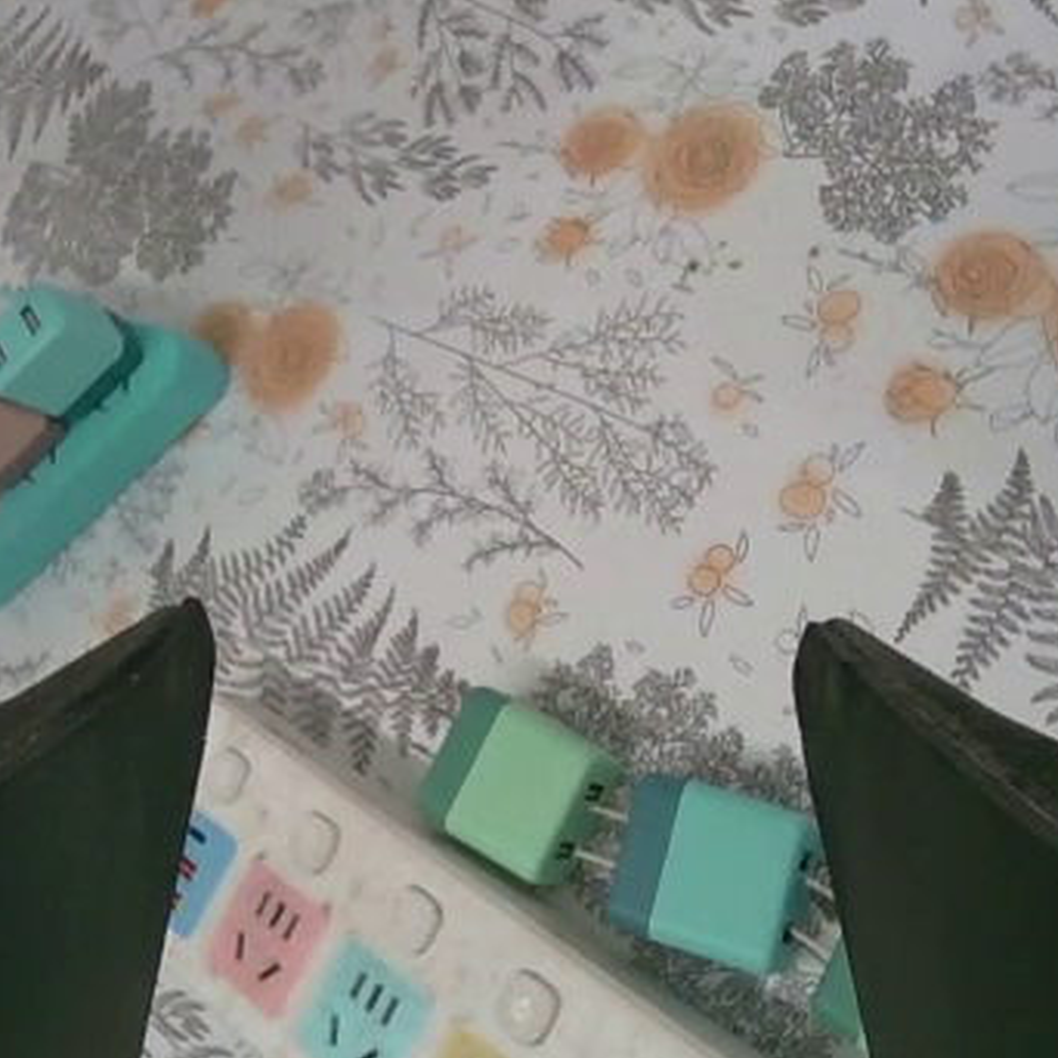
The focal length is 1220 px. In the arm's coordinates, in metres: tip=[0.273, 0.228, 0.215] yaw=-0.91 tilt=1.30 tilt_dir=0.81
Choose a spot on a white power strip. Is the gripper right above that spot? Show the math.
White power strip: at (400, 1000)
Going straight down, the gripper lands at: (885, 828)
Error right in the picture ~ -0.128 m
Error up in the picture ~ -0.042 m
Picture right, in the arm's axes = (cos(yaw), sin(yaw)) = (cos(-0.91), sin(-0.91)) = (0.614, -0.790)
Picture up, in the arm's axes = (-sin(yaw), cos(yaw)) = (0.790, 0.614)
Move = error right * picture right + error up * picture up = -0.128 * (0.614, -0.790) + (-0.042) * (0.790, 0.614) = (-0.112, 0.075) m
Target = tip + move = (0.273, 0.228) + (-0.112, 0.075) = (0.161, 0.303) m
Distance to move = sqrt((-0.112)**2 + 0.075**2) = 0.135 m
Lined up (within 0.02 m)? 0.135 >= 0.02, so no
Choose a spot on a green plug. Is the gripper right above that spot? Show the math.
Green plug: at (515, 790)
Going straight down, the gripper lands at: (885, 828)
Error right in the picture ~ -0.094 m
Error up in the picture ~ 0.012 m
Picture right, in the arm's axes = (cos(yaw), sin(yaw)) = (cos(-0.91), sin(-0.91)) = (0.614, -0.790)
Picture up, in the arm's axes = (-sin(yaw), cos(yaw)) = (0.790, 0.614)
Move = error right * picture right + error up * picture up = -0.094 * (0.614, -0.790) + 0.012 * (0.790, 0.614) = (-0.048, 0.082) m
Target = tip + move = (0.273, 0.228) + (-0.048, 0.082) = (0.225, 0.310) m
Distance to move = sqrt((-0.048)**2 + 0.082**2) = 0.095 m
Lined up (within 0.02 m)? 0.095 >= 0.02, so no
